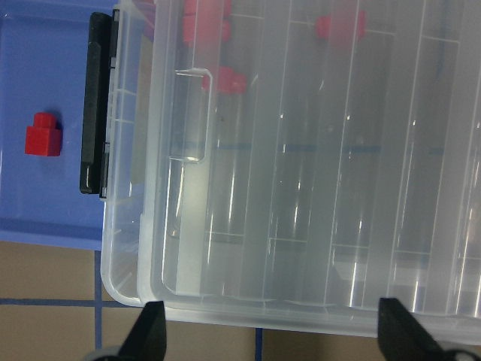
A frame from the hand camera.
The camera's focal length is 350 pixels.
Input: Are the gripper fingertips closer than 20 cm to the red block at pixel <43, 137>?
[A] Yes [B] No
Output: [B] No
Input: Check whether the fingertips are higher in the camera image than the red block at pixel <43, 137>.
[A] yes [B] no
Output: [B] no
